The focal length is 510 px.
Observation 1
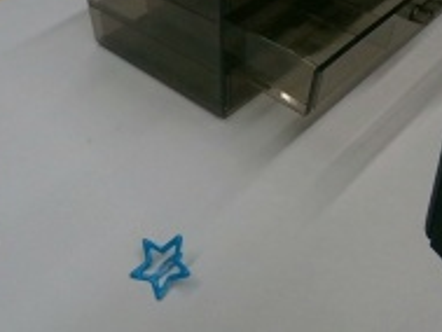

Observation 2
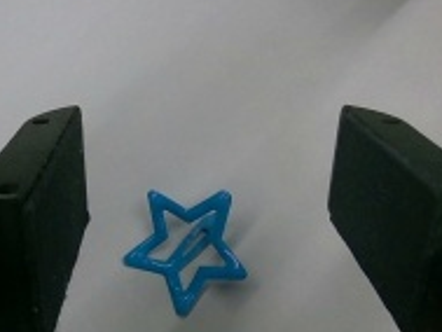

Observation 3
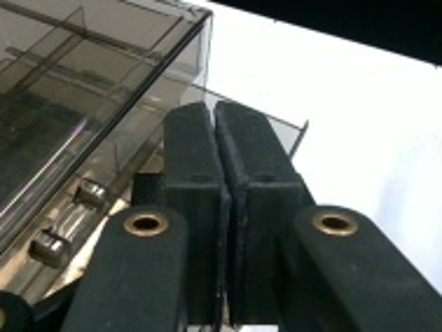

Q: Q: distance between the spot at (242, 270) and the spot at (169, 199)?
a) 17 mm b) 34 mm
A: a
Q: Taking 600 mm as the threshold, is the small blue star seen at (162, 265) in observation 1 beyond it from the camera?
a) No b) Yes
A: a
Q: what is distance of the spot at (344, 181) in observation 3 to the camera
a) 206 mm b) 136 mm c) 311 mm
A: c
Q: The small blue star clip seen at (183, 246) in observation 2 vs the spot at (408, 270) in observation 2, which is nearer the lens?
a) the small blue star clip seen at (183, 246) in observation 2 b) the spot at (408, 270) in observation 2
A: b
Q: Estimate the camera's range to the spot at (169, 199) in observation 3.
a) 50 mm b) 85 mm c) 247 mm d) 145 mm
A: b
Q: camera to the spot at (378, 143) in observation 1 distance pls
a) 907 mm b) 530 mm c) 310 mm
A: c
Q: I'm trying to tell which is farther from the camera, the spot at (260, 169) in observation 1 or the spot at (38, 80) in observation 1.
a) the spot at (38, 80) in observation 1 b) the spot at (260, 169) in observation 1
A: a
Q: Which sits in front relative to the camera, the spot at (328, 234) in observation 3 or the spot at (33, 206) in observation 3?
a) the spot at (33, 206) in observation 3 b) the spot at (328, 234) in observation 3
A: b
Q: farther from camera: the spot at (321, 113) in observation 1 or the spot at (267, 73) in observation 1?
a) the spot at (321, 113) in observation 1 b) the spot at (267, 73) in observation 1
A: a
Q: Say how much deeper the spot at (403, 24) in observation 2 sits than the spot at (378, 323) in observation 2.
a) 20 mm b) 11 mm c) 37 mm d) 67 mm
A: c
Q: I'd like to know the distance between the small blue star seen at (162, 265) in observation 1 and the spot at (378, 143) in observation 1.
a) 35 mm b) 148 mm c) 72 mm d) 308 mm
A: b
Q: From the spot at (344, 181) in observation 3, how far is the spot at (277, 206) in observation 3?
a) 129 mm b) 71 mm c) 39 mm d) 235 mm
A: d
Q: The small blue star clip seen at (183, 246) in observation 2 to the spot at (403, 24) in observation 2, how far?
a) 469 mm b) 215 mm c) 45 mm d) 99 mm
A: d
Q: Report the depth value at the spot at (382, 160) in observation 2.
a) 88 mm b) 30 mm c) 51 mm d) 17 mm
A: a
